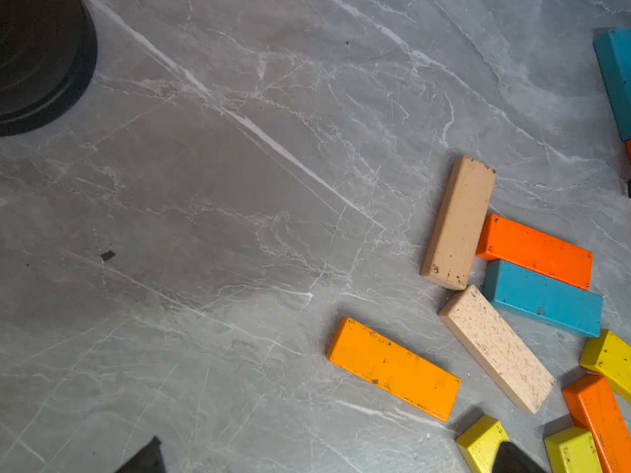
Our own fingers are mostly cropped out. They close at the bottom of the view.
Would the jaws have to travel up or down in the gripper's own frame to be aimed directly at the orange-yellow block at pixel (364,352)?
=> You'd move down.
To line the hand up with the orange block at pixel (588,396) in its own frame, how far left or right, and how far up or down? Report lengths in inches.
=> It's 7.2 inches to the right and 3.7 inches down.
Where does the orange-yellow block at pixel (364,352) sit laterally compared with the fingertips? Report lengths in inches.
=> That's 0.8 inches to the right.
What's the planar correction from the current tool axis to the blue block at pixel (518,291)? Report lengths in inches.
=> In the gripper frame, pointing the fingers straight at the blue block at pixel (518,291) calls for a shift of 5.2 inches to the right and 1.2 inches down.
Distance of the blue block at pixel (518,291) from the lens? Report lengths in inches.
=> It's about 9.3 inches away.
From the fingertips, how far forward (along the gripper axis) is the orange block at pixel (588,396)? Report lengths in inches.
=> Estimated 4.4 inches.
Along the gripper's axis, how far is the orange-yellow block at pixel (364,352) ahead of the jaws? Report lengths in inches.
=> About 4.1 inches, forward only.
